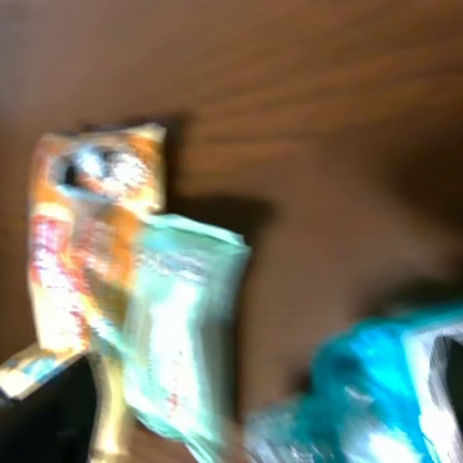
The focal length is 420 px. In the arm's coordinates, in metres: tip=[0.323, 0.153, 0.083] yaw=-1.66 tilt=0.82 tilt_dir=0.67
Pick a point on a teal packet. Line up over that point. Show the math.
Teal packet: at (192, 255)
Spot straight below the gripper: (398, 339)
Error right in the image ~ -0.083 m
Error up in the image ~ 0.036 m
Image right, in the arm's axes = (cos(yaw), sin(yaw)) = (cos(-1.66), sin(-1.66)) = (-0.089, -0.996)
Image up, in the arm's axes = (-sin(yaw), cos(yaw)) = (0.996, -0.089)
Move = error right * image right + error up * image up = -0.083 * (-0.089, -0.996) + 0.036 * (0.996, -0.089) = (0.043, 0.079) m
Target = tip + move = (0.323, 0.153) + (0.043, 0.079) = (0.366, 0.232) m
Length of the move = sqrt(0.043**2 + 0.079**2) = 0.090 m
Already lined up (within 0.02 m)? 0.090 >= 0.02, so no
